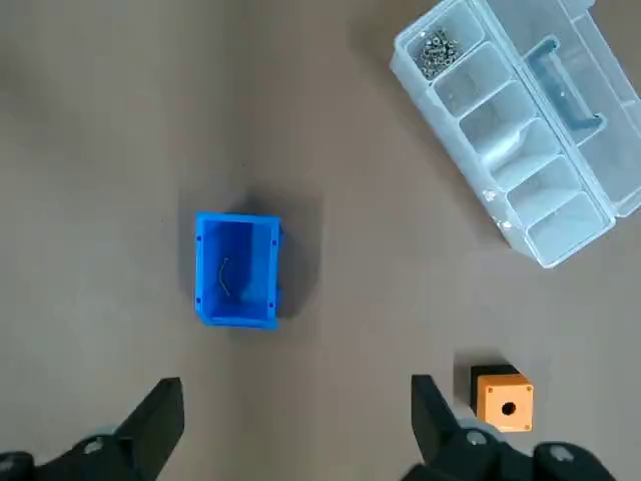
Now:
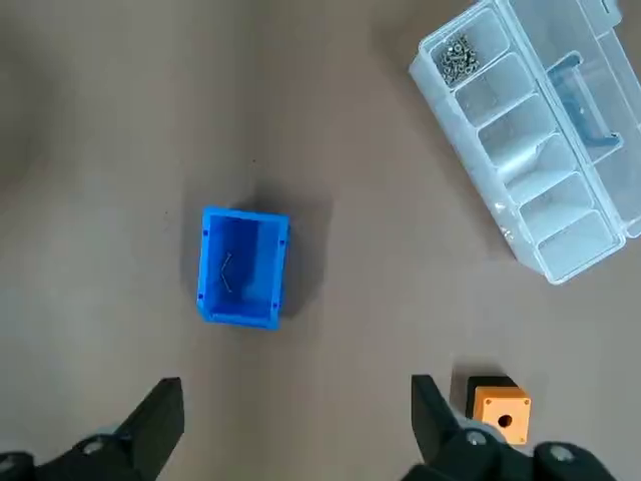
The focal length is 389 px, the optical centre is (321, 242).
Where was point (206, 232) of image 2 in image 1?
[200, 237]
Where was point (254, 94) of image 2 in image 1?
[240, 100]
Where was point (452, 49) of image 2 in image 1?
[430, 43]
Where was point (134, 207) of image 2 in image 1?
[131, 218]
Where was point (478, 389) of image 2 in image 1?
[480, 378]
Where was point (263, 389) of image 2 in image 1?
[268, 389]
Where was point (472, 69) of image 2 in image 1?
[451, 61]
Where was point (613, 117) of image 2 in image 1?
[596, 99]
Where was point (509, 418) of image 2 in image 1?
[512, 405]
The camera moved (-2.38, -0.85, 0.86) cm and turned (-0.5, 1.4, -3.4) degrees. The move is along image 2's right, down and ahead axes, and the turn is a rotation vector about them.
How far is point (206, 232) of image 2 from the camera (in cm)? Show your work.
Match in image 1: (200, 237)
Lens distortion: small
Without the rotation = (200, 237) rotated by (0.5, -1.4, 3.4) degrees = (190, 226)
Shift in x = 190 − 206 = -16 px
Pixels from centre = 190 − 321 = -131 px
Depth = (focal length × move right − pixels from centre × move ahead) ÷ shift = (389 × (-2.38) − (-131) × 0.86) ÷ (-16) = (-925.82 − (-112.66)) ÷ (-16) = -813.16 ÷ (-16) = 50.8 cm
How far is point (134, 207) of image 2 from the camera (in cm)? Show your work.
Match in image 1: (131, 218)
Lens distortion: small
Without the rotation = (131, 218) rotated by (0.5, -1.4, 3.4) degrees = (121, 203)
Shift in x = 121 − 134 = -13 px
Pixels from centre = 121 − 321 = -200 px
Depth = (focal length × move right − pixels from centre × move ahead) ÷ shift = (389 × (-2.38) − (-200) × 0.86) ÷ (-13) = (-925.82 − (-172)) ÷ (-13) = -753.82 ÷ (-13) = 58.0 cm
